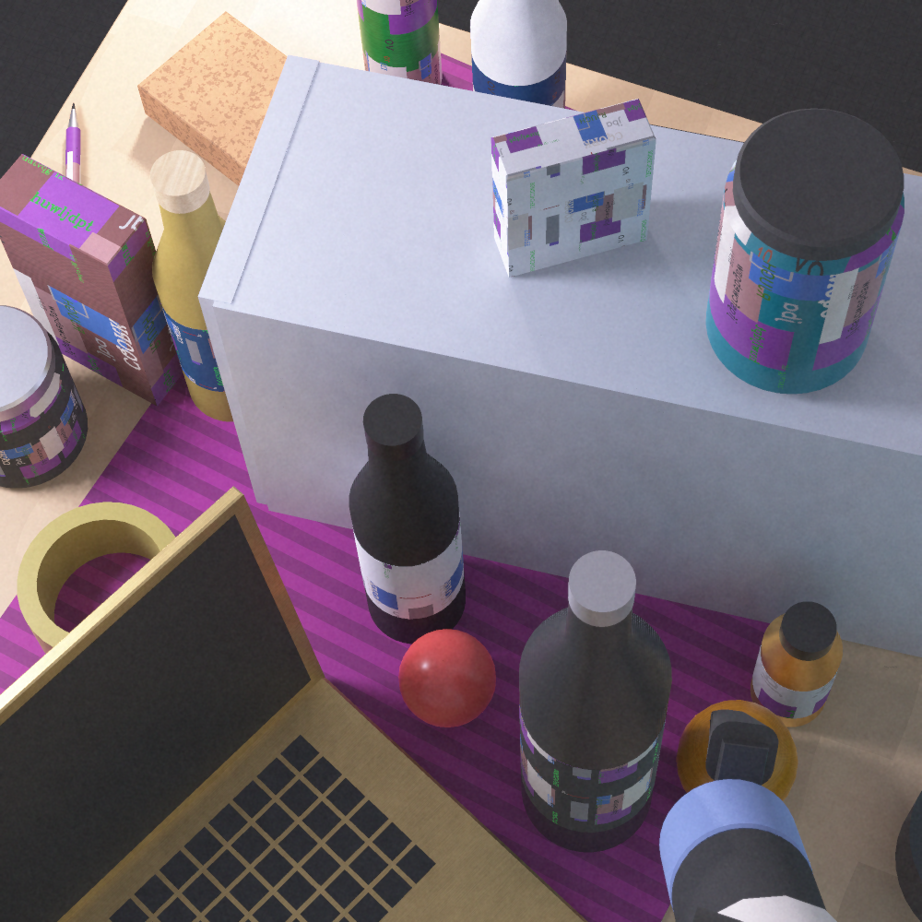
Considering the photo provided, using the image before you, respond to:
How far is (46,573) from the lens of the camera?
1194 millimetres

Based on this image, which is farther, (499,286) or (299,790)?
(299,790)

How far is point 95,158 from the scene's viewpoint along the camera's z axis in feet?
4.50

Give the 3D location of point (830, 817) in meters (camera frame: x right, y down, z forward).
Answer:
(0.212, 0.205, 1.146)

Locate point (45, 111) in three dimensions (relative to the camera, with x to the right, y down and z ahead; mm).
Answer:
(-453, -381, 2172)

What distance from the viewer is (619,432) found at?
1.03m

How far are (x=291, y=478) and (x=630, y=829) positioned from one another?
0.29 m

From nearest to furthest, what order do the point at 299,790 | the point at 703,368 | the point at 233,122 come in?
the point at 703,368
the point at 299,790
the point at 233,122

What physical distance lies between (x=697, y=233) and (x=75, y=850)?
0.47 metres

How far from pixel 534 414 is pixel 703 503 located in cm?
11.3

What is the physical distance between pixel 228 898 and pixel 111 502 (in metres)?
0.25

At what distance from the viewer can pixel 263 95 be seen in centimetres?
134.9

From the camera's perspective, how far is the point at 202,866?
3.710 feet

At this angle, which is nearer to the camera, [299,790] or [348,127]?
[348,127]

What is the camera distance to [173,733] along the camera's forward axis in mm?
1091

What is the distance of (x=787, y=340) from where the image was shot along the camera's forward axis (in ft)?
3.08

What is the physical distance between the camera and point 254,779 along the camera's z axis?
1153 mm

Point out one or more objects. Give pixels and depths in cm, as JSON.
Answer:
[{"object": "box", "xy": [573, 186], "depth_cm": 97.2}, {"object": "ball", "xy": [447, 678], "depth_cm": 113.1}]
